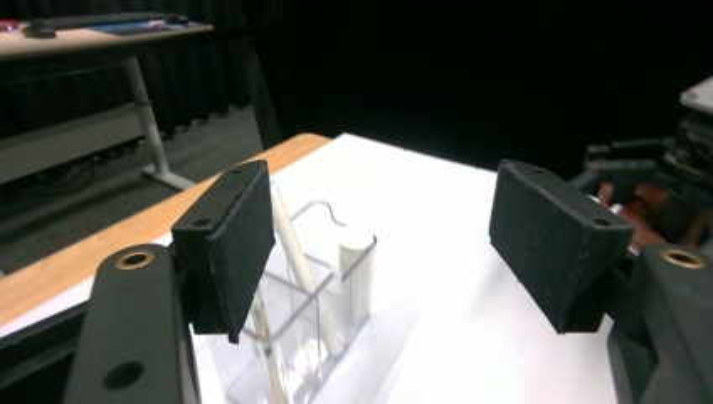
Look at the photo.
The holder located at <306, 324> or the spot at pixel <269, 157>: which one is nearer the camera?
The nearer to the camera, of the holder located at <306, 324> and the spot at pixel <269, 157>, is the holder located at <306, 324>.
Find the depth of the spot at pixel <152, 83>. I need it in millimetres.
Relative to the camera, the spot at pixel <152, 83> sits at a depth of 2198 mm.
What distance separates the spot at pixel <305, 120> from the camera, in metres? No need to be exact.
Looking through the camera, the spot at pixel <305, 120> is about 1.57 m away.
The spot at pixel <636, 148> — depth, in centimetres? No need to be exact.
In camera coordinates, the spot at pixel <636, 148> has a depth of 30 cm.
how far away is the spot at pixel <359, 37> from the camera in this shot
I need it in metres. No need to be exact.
The spot at pixel <359, 37> is at a depth of 1.11 m.
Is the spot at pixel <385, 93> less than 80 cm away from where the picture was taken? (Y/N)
N
